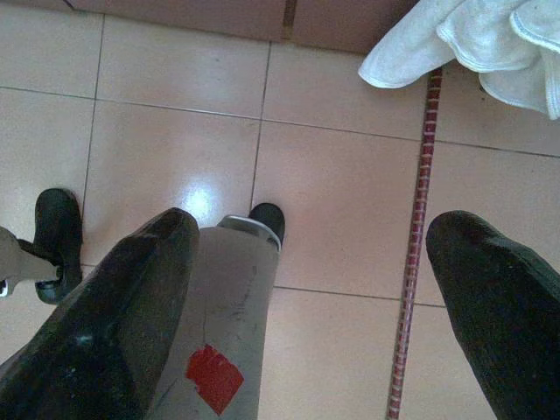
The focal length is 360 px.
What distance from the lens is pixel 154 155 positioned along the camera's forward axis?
643mm

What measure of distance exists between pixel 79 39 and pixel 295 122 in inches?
15.98

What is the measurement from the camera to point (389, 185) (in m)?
0.648

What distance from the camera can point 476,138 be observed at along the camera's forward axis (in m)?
0.645

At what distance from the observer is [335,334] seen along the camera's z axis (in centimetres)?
66.3

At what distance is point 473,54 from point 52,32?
26.24 inches

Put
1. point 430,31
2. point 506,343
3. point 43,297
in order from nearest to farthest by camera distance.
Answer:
point 506,343 < point 430,31 < point 43,297

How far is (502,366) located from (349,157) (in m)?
0.596

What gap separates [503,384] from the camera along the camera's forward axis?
68 millimetres

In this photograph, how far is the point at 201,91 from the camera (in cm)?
62.7

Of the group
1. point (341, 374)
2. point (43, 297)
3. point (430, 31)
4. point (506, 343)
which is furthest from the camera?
point (341, 374)

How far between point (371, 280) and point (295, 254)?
0.151 meters

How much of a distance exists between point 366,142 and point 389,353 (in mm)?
402

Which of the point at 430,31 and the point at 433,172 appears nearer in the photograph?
the point at 430,31

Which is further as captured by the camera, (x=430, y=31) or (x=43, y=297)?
(x=43, y=297)

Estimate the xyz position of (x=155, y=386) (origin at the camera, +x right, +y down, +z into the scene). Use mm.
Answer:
(-26, 38, 72)

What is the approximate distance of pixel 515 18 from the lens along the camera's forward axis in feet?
0.850

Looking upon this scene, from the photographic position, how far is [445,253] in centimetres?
8.9

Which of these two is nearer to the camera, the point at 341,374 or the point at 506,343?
the point at 506,343

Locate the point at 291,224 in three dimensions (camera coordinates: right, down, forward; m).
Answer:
(0.023, 0.037, 0.654)

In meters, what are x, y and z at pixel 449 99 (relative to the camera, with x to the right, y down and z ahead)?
(0.309, -0.191, 0.639)

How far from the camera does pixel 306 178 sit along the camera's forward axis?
2.116ft

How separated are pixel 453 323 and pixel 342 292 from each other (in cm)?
59.4
